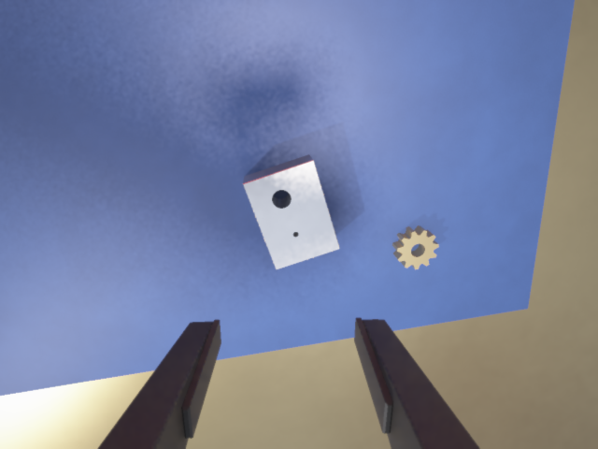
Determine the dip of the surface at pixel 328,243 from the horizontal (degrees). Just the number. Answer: 0
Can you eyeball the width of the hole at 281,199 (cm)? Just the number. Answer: 1.4
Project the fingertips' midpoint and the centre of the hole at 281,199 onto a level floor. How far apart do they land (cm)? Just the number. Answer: 0.5
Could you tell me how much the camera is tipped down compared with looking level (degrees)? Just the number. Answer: 69
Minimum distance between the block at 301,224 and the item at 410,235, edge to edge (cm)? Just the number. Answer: 5.2
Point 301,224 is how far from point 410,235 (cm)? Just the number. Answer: 9.4
